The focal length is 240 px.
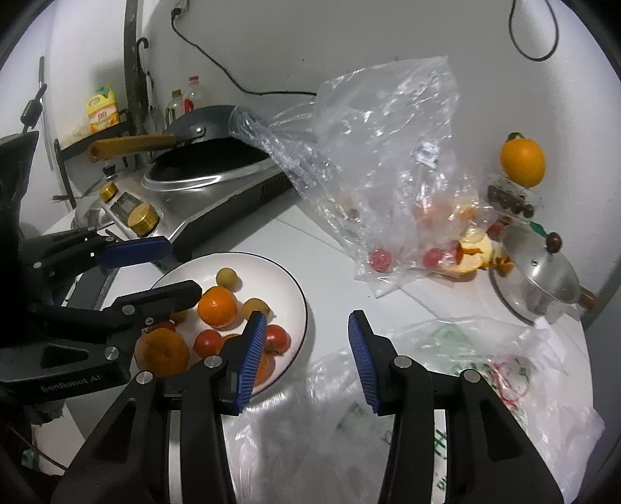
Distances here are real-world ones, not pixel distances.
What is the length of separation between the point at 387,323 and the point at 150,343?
0.755 feet

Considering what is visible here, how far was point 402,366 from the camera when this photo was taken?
7.0 cm

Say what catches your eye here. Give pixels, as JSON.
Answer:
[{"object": "crumpled bag", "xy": [484, 372]}, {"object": "clear bag", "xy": [388, 174]}, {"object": "leaf", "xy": [515, 135]}]

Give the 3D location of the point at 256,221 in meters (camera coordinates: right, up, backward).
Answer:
(-0.082, 0.053, -0.385)

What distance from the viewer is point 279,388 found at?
0.583ft

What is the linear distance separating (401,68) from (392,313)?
27.4 centimetres

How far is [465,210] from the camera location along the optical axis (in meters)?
0.314

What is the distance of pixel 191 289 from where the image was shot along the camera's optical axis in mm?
125

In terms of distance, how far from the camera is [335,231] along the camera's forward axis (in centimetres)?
33.9

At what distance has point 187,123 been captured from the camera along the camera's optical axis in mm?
384

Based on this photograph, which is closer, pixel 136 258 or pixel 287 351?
pixel 136 258

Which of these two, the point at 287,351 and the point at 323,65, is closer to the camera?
the point at 287,351

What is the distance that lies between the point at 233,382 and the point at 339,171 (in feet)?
0.861

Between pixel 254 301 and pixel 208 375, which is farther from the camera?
pixel 254 301

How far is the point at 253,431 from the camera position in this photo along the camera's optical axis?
0.148 meters

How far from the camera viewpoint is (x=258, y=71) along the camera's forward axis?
504 mm

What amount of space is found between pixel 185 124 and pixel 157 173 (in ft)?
0.416

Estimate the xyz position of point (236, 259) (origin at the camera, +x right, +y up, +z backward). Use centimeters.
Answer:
(-8.2, -0.6, -26.8)
